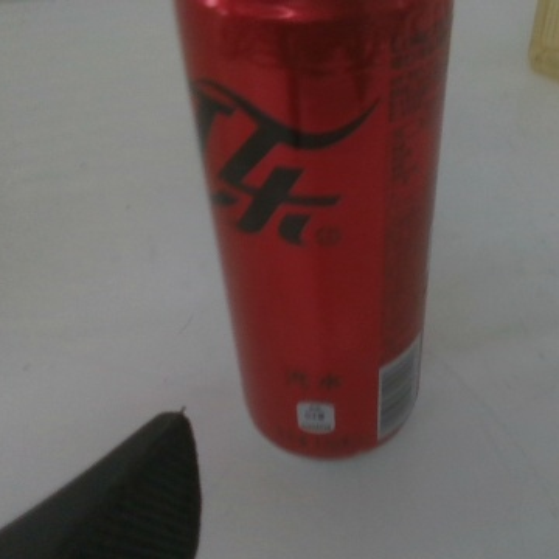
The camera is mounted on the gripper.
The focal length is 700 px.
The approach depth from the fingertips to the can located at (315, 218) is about 4.0 cm.
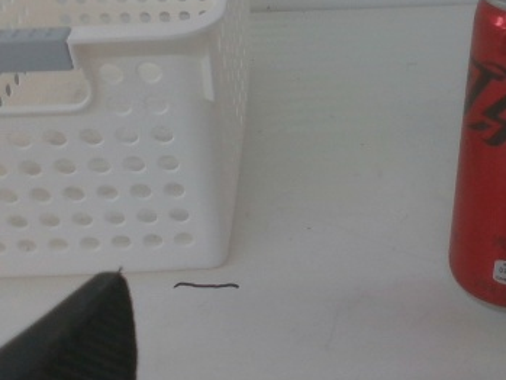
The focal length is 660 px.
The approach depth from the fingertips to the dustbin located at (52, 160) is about 15.2 cm.
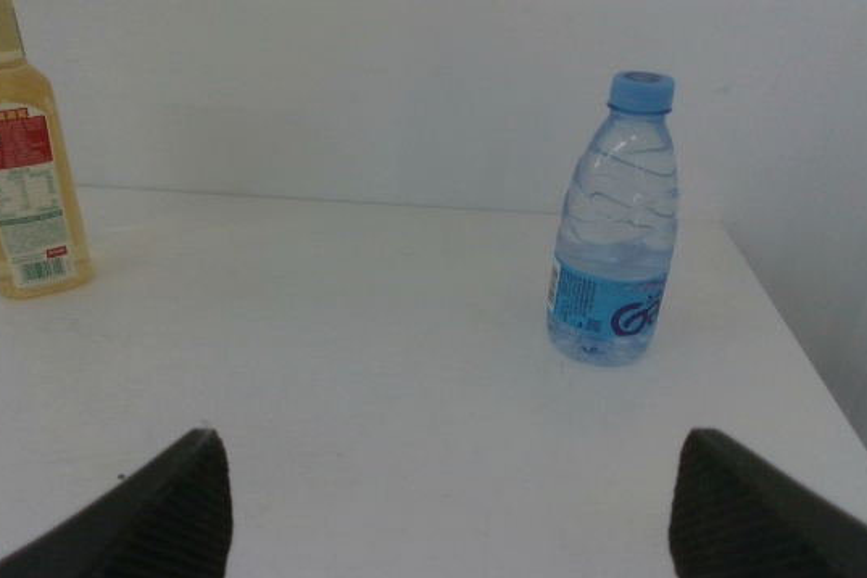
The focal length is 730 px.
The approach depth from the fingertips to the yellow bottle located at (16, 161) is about 33.1 cm.
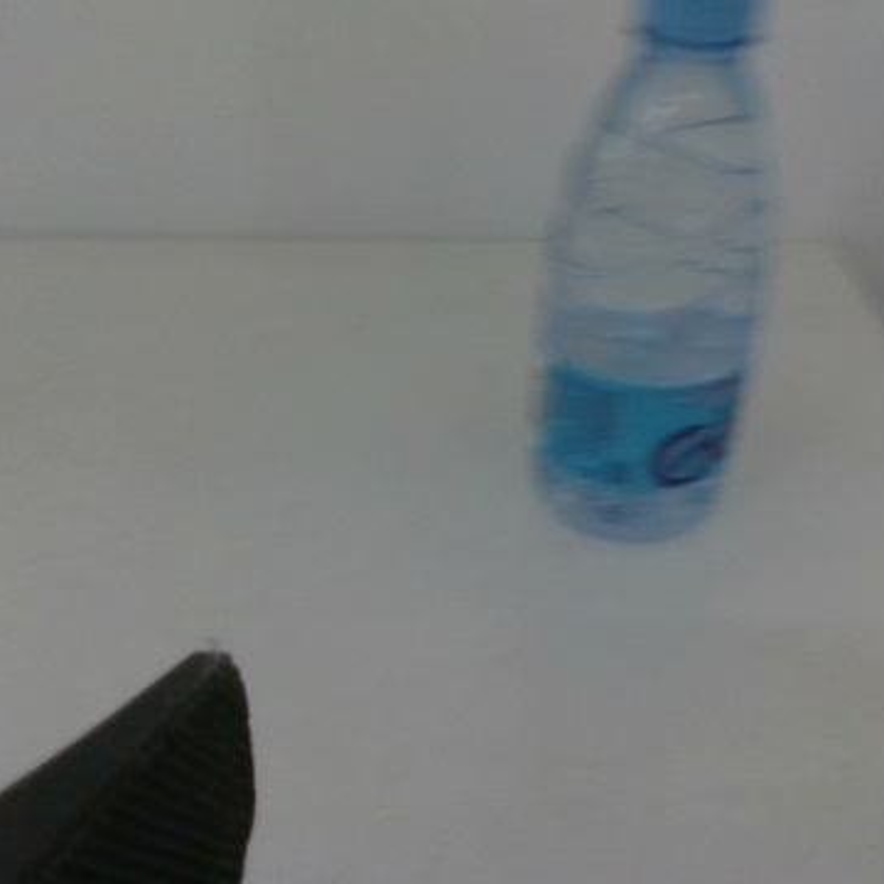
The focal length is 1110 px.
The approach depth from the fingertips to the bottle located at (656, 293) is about 19.6 cm.
